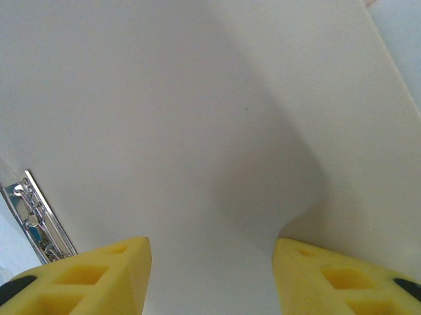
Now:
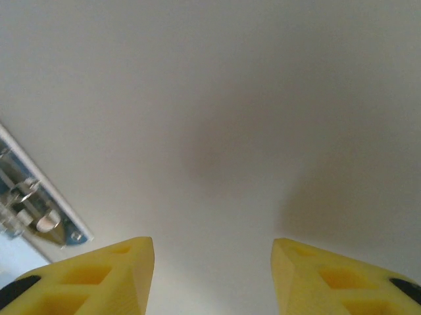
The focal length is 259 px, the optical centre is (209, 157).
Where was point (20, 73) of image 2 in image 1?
[57, 147]
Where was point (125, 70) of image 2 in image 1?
[113, 151]
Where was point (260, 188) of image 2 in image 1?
[204, 248]
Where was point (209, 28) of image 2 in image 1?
[157, 129]
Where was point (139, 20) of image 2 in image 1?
[118, 121]
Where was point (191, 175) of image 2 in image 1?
[158, 232]
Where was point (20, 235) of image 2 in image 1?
hidden
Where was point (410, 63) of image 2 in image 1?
[280, 162]
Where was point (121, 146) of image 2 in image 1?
[113, 203]
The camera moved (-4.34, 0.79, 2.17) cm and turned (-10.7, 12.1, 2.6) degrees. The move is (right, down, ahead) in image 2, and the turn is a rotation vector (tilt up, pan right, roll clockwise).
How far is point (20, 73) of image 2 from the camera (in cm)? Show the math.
In image 1: (57, 147)
Lens distortion: small
Without the rotation = (57, 147) rotated by (10.7, -12.1, -2.6) degrees = (-35, 101)
Disparity in x = -35 - 20 = -55 px
Pixels from centre = -35 - 209 = -244 px
Depth = (focal length · move right - pixels from centre · move ahead) / disparity = (259 · (-4.34) - (-244) · 2.17) / (-55) = (-1124.06 - (-529.48)) / (-55) = -594.58 / (-55) = 10.8 cm
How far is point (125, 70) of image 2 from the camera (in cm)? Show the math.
In image 1: (113, 151)
Lens distortion: small
Without the rotation = (113, 151) rotated by (10.7, -12.1, -2.6) degrees = (40, 105)
Disparity in x = 40 - 125 = -85 px
Pixels from centre = 40 - 209 = -169 px
Depth = (focal length · move right - pixels from centre · move ahead) / disparity = (259 · (-4.34) - (-169) · 2.17) / (-85) = (-1124.06 - (-366.73)) / (-85) = -757.33 / (-85) = 8.9 cm
